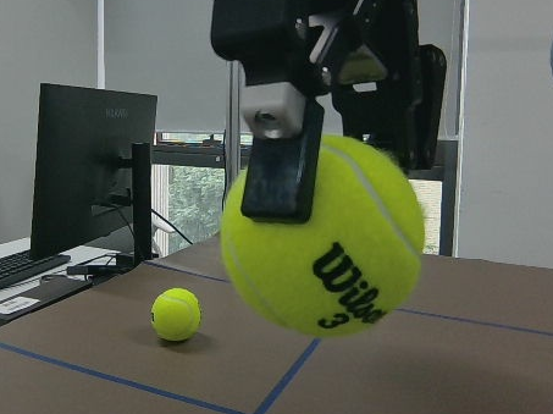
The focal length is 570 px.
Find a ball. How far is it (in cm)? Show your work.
Pixel: (348, 285)
Endpoints: (233, 285), (416, 198)
Apparent span = √((416 − 233)² + (285 − 198)²) = 203 px
True span ≈ 8.4 cm
Distance from the camera = focal length × true span / apparent span = 570 × 8.4 / 203 = 23.6 cm
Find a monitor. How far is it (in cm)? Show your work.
Pixel: (97, 132)
Endpoints: (91, 239), (101, 89)
Apparent span = √((101 − 91)² + (239 − 89)²) = 150 px
True span ≈ 30.8 cm
Distance from the camera = focal length × true span / apparent span = 570 × 30.8 / 150 = 117.0 cm
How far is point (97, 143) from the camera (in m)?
1.151
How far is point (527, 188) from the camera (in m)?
2.130
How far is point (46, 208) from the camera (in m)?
1.004
